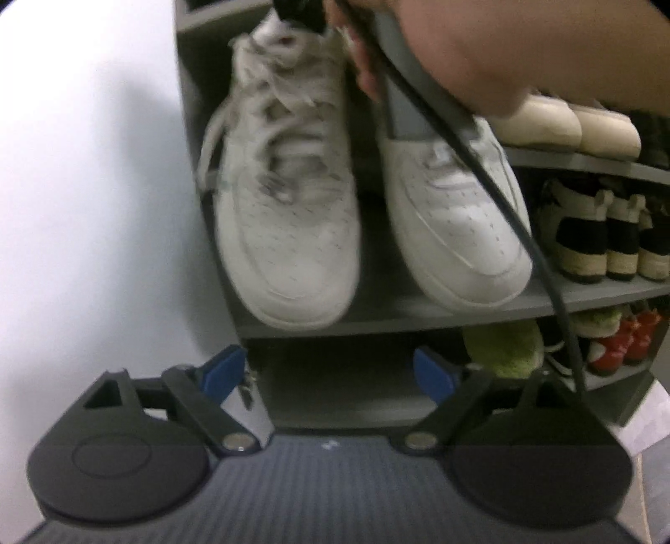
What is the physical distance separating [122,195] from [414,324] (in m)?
0.311

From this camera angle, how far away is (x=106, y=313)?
160 mm

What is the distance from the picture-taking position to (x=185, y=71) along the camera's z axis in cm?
22.6

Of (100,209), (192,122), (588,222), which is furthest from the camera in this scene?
(588,222)

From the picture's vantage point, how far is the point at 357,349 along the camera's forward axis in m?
0.572

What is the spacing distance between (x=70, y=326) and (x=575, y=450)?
0.221 metres

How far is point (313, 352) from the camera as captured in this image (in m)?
0.573

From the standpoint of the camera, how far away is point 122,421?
0.188 ft

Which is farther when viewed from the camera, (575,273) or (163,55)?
(575,273)

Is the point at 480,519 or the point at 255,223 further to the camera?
the point at 255,223

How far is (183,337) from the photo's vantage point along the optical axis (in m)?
0.244

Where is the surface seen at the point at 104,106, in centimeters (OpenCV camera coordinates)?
(-15.6, -11.6, 14.2)

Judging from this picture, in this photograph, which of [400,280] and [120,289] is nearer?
[120,289]

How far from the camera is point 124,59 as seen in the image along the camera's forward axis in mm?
147

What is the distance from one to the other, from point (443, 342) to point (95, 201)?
0.479m

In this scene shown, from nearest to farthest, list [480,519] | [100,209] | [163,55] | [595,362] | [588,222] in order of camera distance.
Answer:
[480,519] < [100,209] < [163,55] < [588,222] < [595,362]

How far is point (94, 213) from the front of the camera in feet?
0.491

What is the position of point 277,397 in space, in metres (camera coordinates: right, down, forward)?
(-0.096, 0.192, 0.478)

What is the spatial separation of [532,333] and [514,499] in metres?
0.423

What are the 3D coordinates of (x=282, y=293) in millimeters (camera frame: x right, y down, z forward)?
(-37, 10, 211)

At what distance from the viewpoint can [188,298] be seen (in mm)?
256

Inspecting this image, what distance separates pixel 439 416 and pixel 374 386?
0.441 meters

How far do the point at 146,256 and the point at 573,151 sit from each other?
385 millimetres
